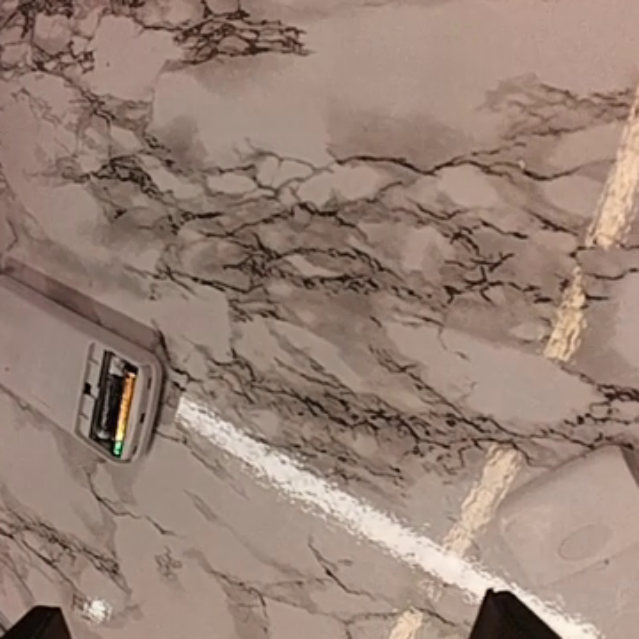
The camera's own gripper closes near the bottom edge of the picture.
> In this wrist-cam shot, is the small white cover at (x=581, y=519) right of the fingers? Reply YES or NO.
YES.
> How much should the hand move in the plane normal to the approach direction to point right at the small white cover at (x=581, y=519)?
Right 10.3cm / down 4.7cm.
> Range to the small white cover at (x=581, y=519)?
17.6cm.
